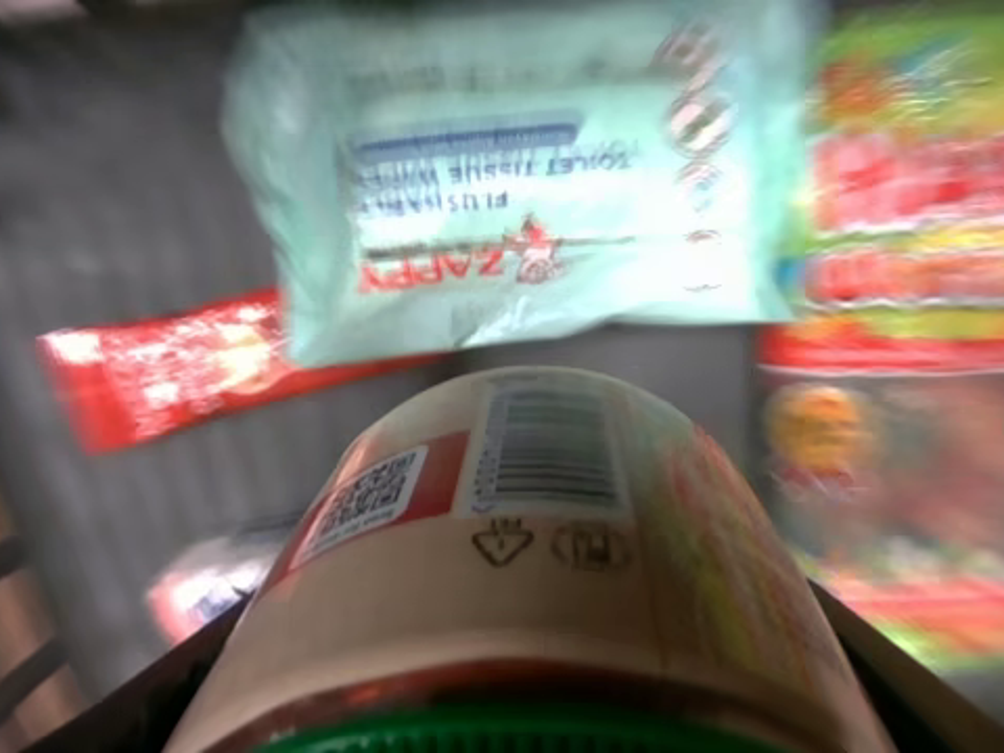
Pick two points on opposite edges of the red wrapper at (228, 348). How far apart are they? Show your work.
Real size ~ 2.8 cm
Endpoints: (217, 305), (244, 406)
Size in pixels = sqrt((244 - 217)**2 + (406 - 305)**2) = 105 px
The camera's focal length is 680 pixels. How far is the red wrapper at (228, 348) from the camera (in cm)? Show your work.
Distance from the camera = focal length * real size / size in pixels = 680 * 2.8 / 105 = 18.1 cm
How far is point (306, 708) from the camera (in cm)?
5.4
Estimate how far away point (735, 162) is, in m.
0.150
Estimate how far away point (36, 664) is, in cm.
19.7
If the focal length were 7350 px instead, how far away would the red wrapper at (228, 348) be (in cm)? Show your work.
Distance from the camera = focal length * real size / size in pixels = 7350 * 2.8 / 105 = 196.0 cm
